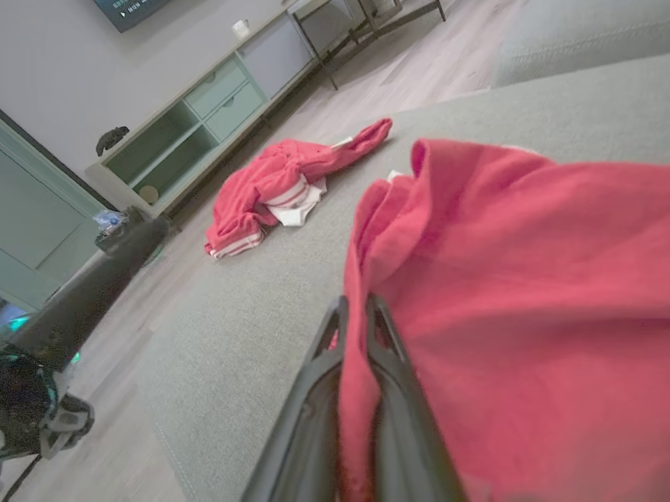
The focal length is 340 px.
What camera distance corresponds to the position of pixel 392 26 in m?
2.30

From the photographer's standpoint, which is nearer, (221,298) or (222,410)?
(222,410)

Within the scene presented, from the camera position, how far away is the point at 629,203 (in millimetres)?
116

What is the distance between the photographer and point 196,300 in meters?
0.43

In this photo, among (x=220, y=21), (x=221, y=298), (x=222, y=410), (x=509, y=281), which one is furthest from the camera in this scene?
(x=220, y=21)

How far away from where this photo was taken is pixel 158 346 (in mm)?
421

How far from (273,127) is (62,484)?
7.289ft

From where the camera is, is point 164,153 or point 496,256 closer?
point 496,256

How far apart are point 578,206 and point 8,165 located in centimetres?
260.2

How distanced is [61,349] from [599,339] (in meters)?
0.21

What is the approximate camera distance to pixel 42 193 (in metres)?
2.01

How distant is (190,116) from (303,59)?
3.024 feet

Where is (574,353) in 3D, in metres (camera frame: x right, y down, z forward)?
(0.083, 0.035, 0.111)

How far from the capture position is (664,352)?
0.10m

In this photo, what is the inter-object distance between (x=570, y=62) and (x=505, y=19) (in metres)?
1.44

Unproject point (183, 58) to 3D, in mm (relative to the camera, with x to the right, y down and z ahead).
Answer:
(-953, -1212, 2286)

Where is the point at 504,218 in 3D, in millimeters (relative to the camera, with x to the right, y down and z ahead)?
(62, -12, 124)

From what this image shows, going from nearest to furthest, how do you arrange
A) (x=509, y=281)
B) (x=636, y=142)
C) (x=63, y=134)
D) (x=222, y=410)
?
(x=509, y=281), (x=636, y=142), (x=222, y=410), (x=63, y=134)

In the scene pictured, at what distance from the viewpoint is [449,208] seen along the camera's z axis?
0.13m

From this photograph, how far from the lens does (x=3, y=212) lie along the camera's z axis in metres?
1.91

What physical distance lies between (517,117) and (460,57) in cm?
146.8

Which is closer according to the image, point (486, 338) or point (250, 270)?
point (486, 338)

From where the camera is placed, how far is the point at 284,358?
0.26m
